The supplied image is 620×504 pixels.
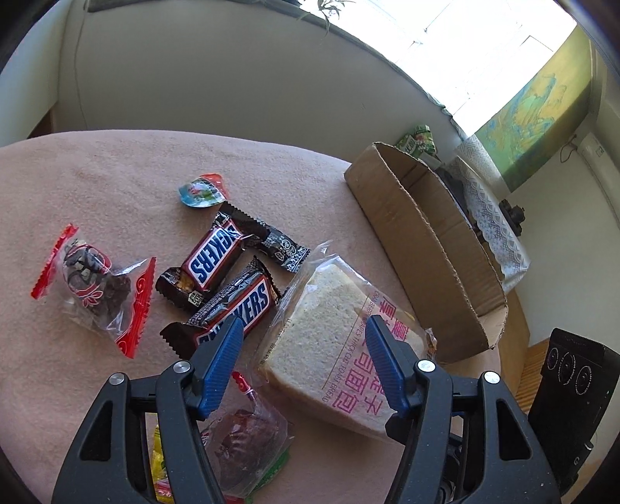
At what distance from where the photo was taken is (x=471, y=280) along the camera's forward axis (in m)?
0.299

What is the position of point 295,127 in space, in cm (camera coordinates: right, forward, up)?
(-3.1, 66.5, 40.5)

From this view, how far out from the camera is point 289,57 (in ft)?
1.460

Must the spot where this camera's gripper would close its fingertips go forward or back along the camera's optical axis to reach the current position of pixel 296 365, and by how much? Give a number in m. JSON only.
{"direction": "back", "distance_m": 0.019}

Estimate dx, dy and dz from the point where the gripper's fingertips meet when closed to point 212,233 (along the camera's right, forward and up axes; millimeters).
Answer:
(-59, 14, 50)

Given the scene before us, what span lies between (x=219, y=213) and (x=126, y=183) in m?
0.087

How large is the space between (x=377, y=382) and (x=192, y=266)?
0.125 metres

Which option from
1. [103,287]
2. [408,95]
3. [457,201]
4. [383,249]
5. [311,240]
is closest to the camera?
[103,287]

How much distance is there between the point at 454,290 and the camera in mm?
178

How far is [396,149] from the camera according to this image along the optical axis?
10.85 inches

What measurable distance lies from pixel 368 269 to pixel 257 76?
56.2cm

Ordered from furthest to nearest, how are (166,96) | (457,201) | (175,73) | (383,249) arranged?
(457,201)
(166,96)
(175,73)
(383,249)

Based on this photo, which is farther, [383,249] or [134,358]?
[383,249]

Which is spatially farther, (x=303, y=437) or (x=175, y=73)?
(x=175, y=73)

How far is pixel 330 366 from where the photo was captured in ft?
0.376

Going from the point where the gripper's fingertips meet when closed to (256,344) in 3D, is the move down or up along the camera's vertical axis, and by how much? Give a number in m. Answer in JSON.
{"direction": "down", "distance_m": 0.020}

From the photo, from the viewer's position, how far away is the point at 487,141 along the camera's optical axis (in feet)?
2.896

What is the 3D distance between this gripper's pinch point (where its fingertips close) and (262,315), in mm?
27

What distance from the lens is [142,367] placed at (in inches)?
3.88

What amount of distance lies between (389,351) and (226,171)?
0.643 ft

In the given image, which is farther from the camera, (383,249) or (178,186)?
(383,249)

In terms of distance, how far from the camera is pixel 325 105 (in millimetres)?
619

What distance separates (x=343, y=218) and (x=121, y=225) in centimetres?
20.7

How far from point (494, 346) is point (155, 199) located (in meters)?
0.316

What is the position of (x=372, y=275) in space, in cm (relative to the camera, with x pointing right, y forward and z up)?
(6.4, 22.3, -1.7)

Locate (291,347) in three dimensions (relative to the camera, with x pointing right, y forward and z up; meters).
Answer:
(-0.007, 0.115, -0.046)

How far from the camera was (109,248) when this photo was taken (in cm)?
11.7
